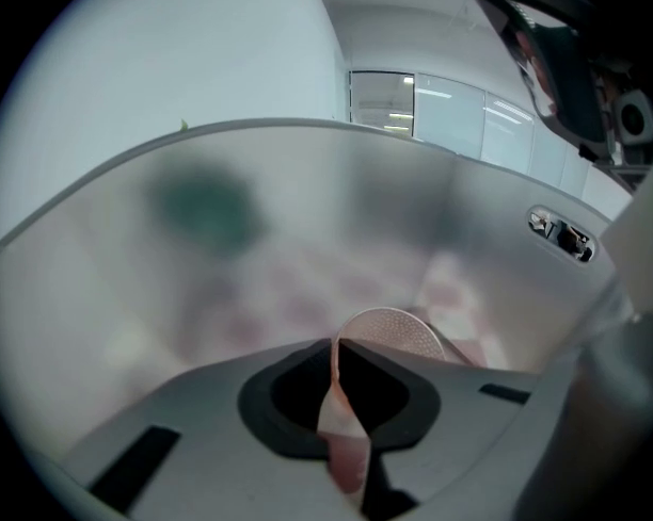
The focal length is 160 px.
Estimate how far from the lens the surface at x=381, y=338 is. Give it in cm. 12.4cm.
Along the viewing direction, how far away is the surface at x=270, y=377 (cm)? 5.6cm.
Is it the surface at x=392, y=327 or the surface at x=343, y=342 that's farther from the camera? The surface at x=392, y=327.
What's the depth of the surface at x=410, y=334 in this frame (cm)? 12.2cm.
